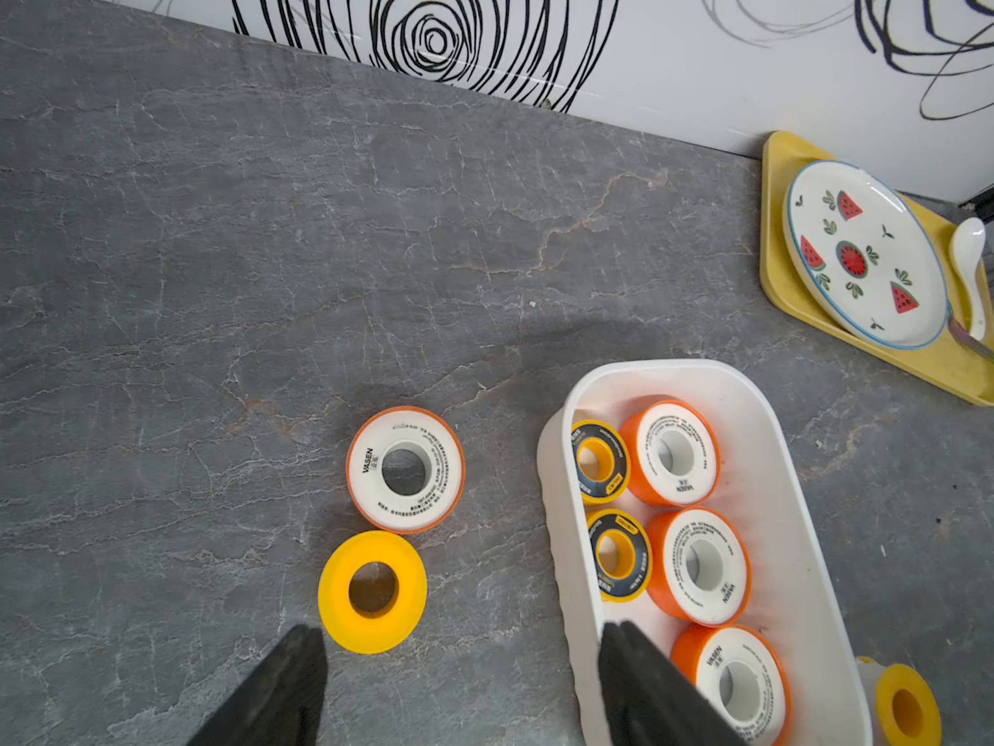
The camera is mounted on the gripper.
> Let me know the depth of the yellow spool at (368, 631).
Roughly 22.9 cm.
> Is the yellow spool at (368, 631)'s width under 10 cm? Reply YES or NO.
YES.
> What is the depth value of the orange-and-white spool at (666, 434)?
Roughly 31.6 cm.
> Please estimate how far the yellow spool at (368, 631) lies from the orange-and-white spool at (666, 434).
Roughly 23.4 cm.
